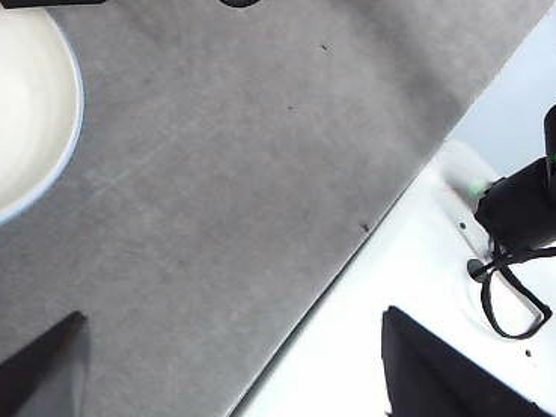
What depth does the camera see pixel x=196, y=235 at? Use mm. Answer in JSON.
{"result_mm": 436}

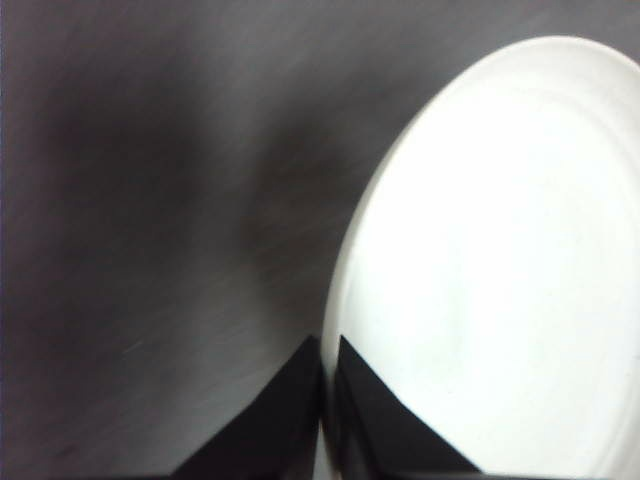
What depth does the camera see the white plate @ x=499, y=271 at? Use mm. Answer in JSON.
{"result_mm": 158}

